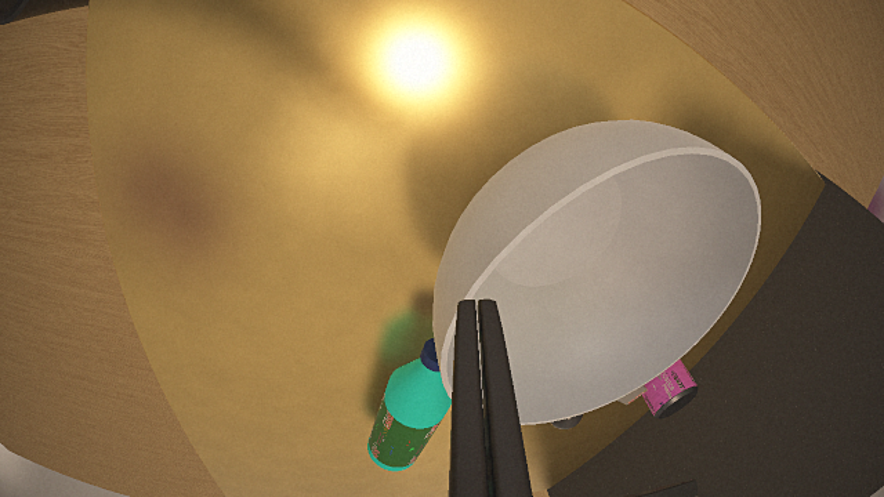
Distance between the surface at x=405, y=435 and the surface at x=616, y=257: 28.0 cm
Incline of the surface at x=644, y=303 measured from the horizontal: 63°
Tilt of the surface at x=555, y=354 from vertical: 25°
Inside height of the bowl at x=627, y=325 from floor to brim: 11.2 cm
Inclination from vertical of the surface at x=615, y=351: 13°
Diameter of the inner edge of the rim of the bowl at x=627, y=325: 24.3 cm
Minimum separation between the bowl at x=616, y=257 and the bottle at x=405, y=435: 2.8 cm
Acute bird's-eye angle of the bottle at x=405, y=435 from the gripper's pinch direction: 73°
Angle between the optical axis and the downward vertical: 39°
